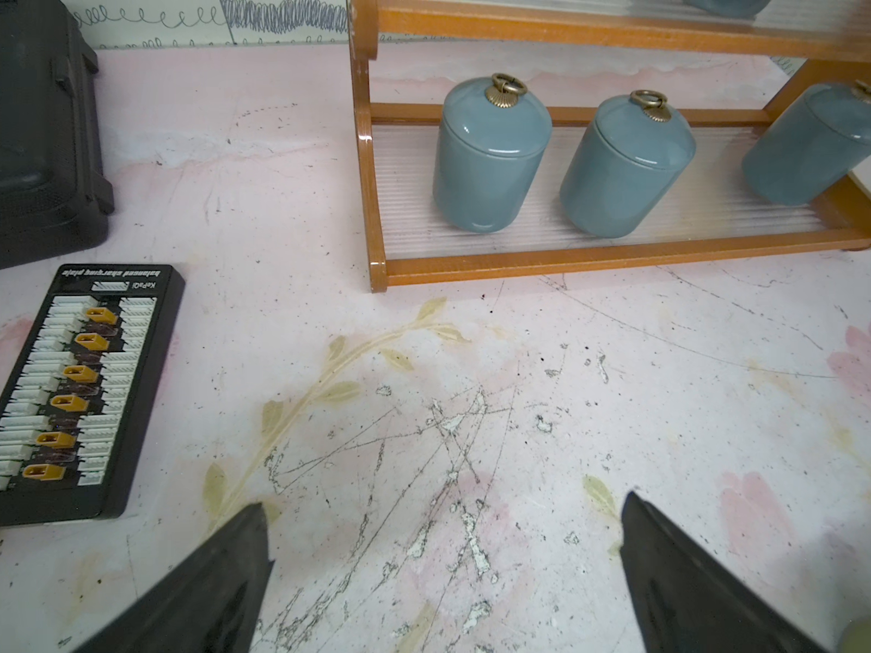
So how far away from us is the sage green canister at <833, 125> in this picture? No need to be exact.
31 centimetres.
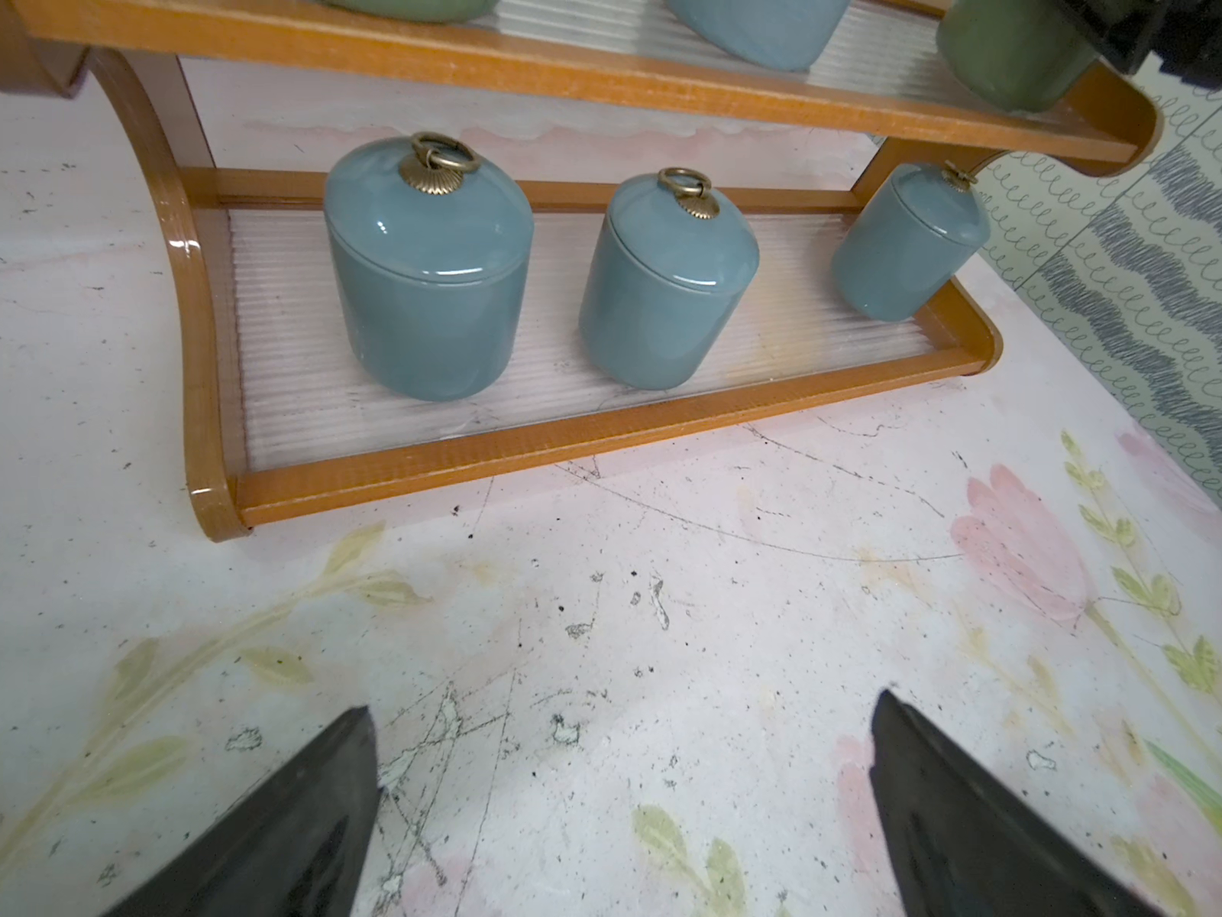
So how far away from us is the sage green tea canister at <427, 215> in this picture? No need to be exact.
18 centimetres.
